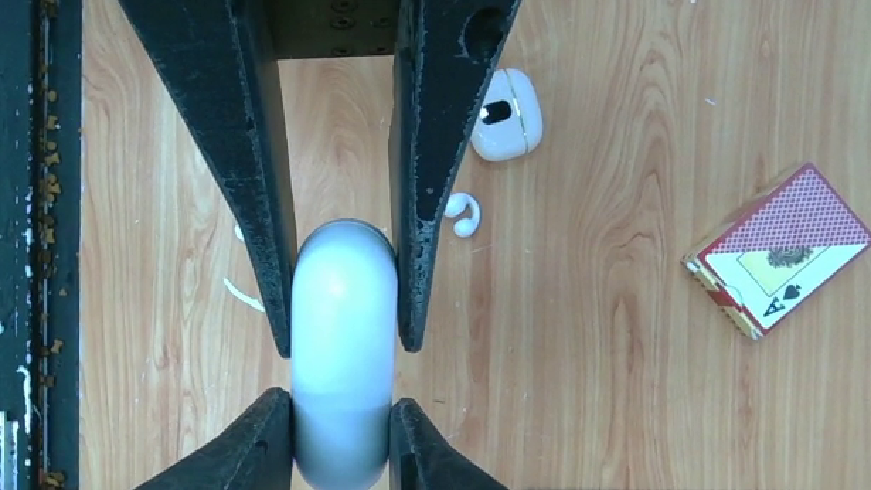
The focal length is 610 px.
Which direction and how far sideways to align the fingertips with the thin white scrap @ (x=244, y=298) (metres)?

Left 0.074 meters.

Which way is the earbud @ (x=465, y=231) from the fingertips, left or right, and how far (metres)?

Right 0.069 meters.

Can you tell how far the thin white scrap @ (x=244, y=298) is from the camera (metres)?

0.402 meters.

How much approach distance remains between the fingertips and the earbud @ (x=465, y=231) (metres)?

0.217 meters.

